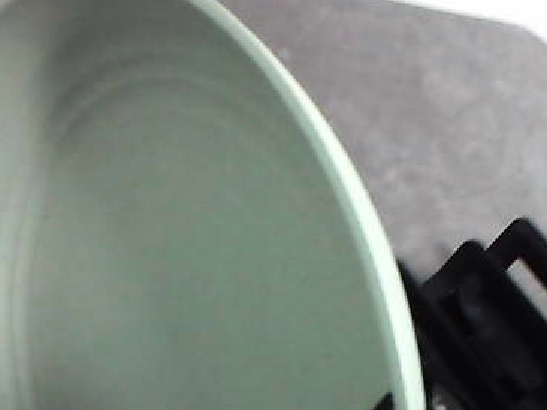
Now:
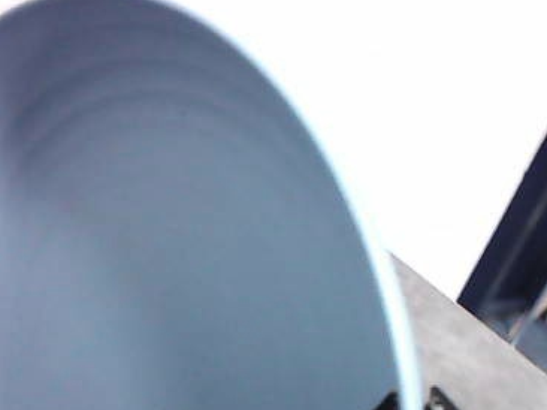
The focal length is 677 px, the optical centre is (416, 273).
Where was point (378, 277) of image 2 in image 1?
moved
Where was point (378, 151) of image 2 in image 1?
out of view
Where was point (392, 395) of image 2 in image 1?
on the gripper
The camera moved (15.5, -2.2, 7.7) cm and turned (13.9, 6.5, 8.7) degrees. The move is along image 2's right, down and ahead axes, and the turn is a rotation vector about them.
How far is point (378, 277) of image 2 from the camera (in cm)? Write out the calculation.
Match in image 1: it moved, so can't triangulate
Estimated depth ~ 14.8 cm
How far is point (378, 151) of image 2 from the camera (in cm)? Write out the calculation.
Match in image 1: out of view, so can't triangulate
Estimated depth ~ 106.1 cm
